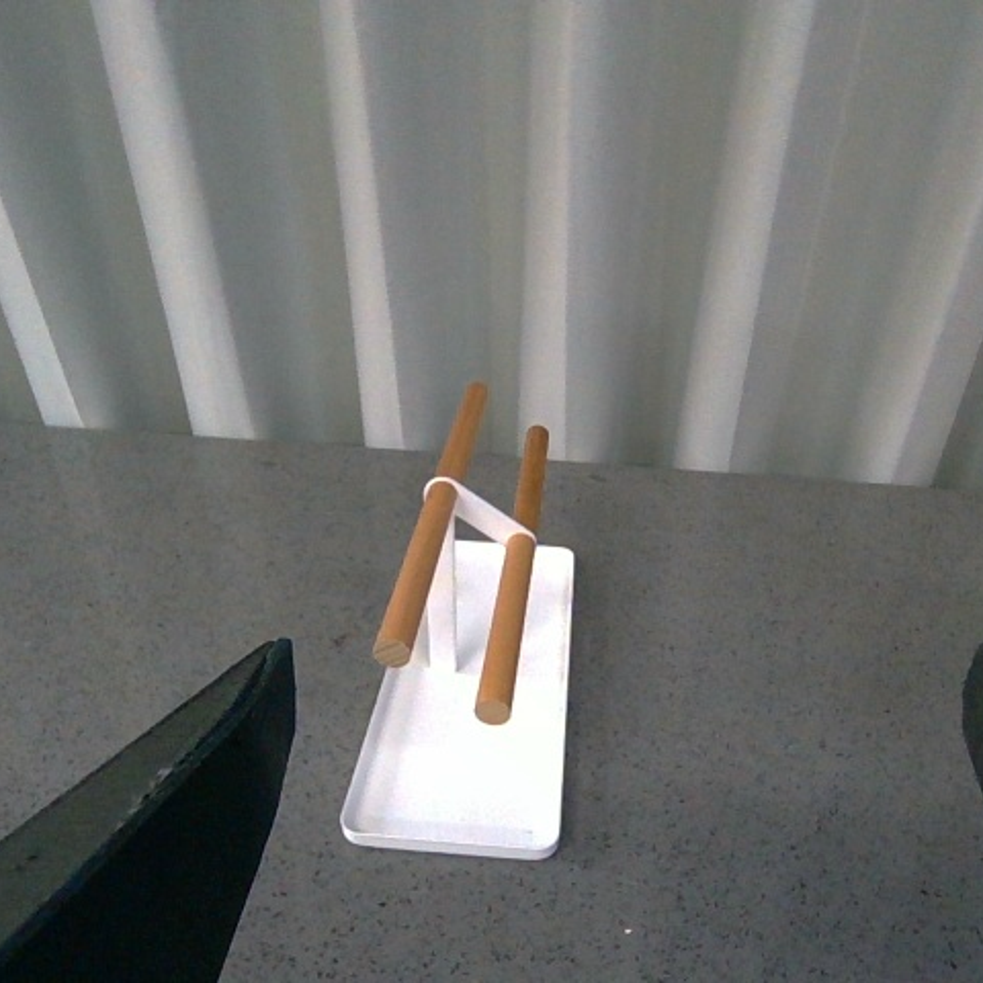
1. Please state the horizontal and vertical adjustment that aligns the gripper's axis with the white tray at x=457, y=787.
Left: 2 inches, down: 10 inches
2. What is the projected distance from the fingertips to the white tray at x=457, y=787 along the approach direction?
8 inches
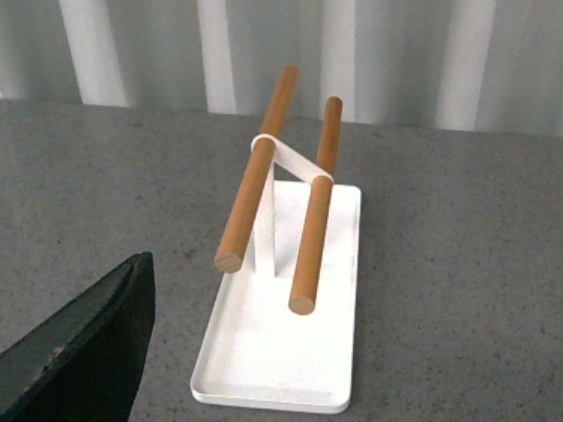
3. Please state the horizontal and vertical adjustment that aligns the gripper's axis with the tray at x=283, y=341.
Left: 2 inches, down: 10 inches
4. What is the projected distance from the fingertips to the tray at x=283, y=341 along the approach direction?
9 inches
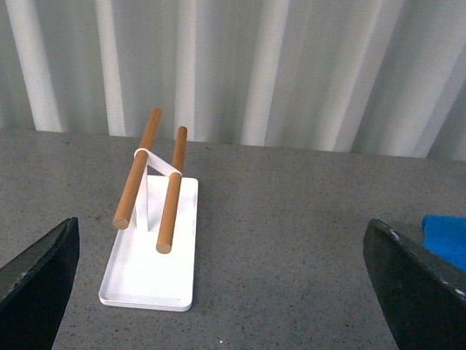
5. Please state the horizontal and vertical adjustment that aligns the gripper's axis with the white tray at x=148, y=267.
Left: 2 inches, down: 10 inches
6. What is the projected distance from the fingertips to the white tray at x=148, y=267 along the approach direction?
9 inches
